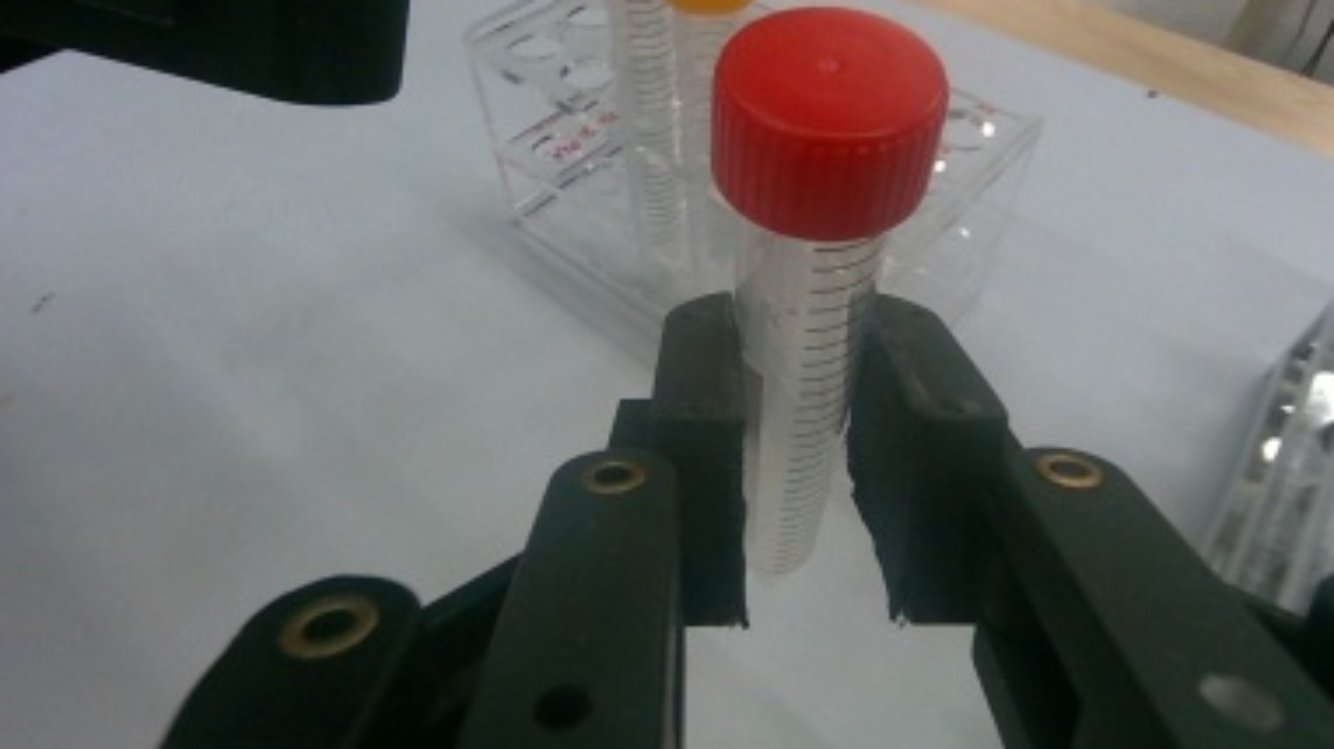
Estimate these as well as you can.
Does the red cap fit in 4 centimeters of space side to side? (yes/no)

Yes.

